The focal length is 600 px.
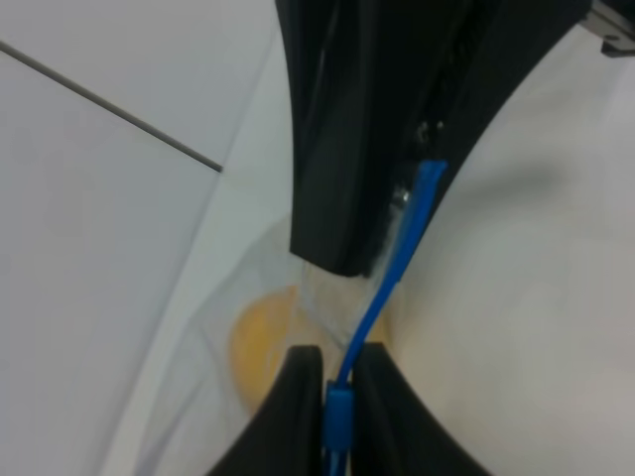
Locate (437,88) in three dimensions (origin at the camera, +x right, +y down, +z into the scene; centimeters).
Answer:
(1.8, -2.4, 9.6)

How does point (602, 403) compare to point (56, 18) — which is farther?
point (56, 18)

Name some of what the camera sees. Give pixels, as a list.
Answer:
- blue zipper strip (392, 269)

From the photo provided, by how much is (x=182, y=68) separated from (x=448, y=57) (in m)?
0.522

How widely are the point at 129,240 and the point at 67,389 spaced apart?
13.7cm

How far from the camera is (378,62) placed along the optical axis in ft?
0.300

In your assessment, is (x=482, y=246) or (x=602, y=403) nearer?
(x=602, y=403)

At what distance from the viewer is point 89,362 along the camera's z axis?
1.742 ft

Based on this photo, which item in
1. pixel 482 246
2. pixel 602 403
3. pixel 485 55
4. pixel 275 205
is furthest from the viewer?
pixel 275 205

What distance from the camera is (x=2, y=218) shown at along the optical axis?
489 millimetres

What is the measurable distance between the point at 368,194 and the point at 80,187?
1.563 feet

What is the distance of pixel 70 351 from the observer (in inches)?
20.51

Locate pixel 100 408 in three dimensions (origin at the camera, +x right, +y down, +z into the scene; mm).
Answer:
(-197, 147, 537)

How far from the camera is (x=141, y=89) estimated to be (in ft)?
1.814

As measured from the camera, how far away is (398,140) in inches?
3.79

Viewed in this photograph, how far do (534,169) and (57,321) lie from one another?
0.407 meters

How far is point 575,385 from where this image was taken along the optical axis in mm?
241

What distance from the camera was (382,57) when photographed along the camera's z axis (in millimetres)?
91
